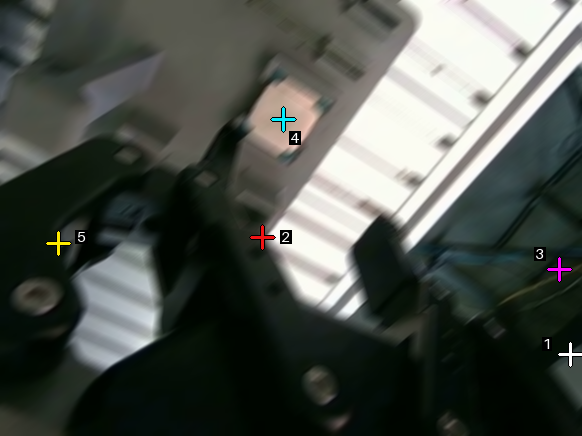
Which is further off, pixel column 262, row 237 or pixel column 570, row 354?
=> pixel column 570, row 354
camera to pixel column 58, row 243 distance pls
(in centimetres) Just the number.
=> 7.0
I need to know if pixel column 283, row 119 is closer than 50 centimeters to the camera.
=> yes
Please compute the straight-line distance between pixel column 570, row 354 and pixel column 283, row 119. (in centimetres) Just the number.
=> 126.0
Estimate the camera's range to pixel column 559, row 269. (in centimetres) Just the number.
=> 136.4
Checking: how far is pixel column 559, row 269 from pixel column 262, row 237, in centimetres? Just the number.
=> 157.8
